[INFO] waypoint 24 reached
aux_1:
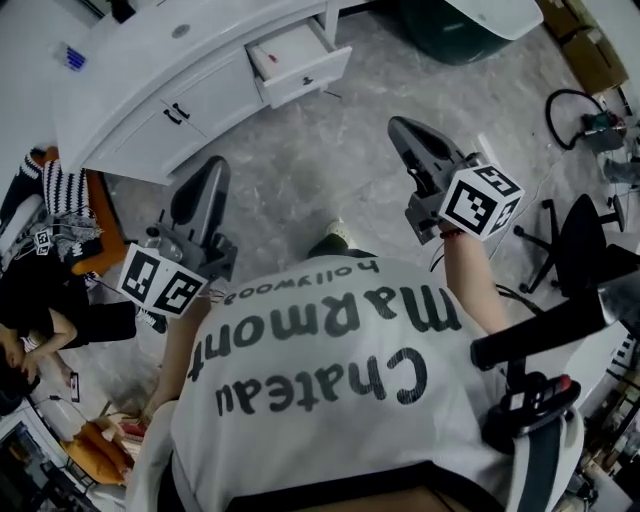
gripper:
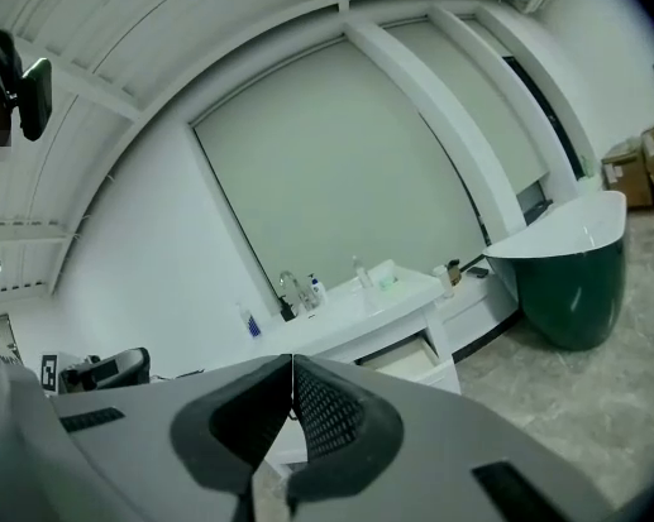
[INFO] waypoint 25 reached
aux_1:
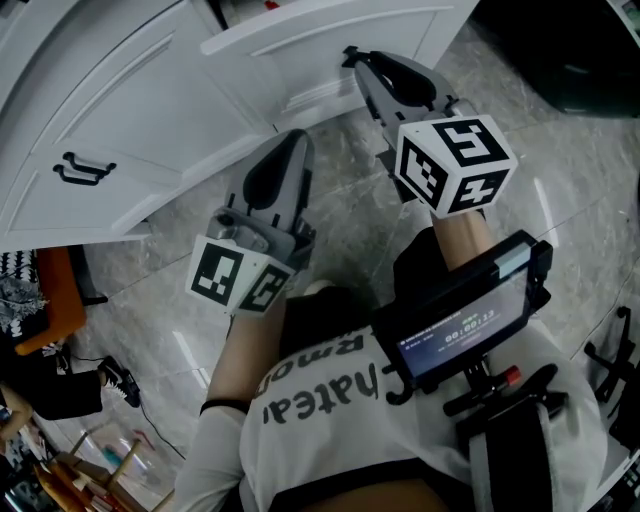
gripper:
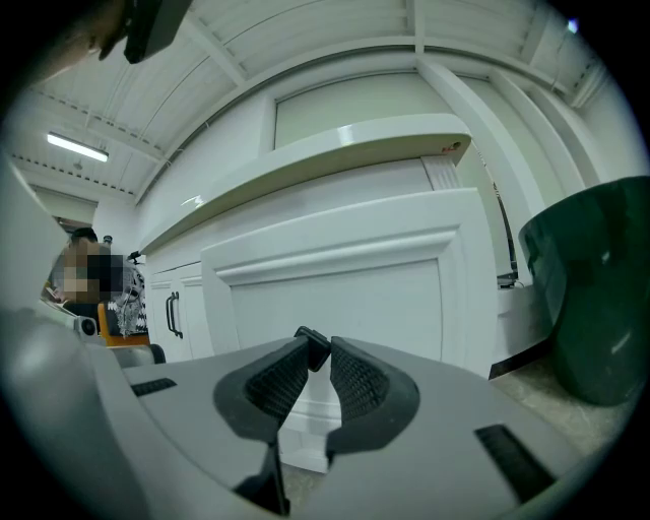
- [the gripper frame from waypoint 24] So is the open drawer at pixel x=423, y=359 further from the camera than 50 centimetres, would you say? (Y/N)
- Y
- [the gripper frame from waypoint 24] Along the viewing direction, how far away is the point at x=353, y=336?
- Depth: 58.7 centimetres.
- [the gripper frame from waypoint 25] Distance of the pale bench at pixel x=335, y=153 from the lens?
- The camera is 17.6 centimetres from the pale bench at pixel x=335, y=153.
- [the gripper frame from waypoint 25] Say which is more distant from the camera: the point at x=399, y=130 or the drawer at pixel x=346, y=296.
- It's the point at x=399, y=130.
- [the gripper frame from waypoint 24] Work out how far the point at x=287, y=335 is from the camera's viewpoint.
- Its depth is about 77.7 centimetres.
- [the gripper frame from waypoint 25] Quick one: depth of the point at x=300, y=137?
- I'd say 105.5 centimetres.
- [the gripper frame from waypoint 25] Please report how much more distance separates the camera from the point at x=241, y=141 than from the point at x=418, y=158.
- The point at x=241, y=141 sits 84.5 centimetres further back.
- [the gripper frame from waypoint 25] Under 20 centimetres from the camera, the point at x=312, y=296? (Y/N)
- Y
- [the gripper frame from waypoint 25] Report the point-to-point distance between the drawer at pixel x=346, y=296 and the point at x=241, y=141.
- Looks like 155.5 centimetres.
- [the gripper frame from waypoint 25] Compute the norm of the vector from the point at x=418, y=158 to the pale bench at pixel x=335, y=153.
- That's roughly 12.1 centimetres.
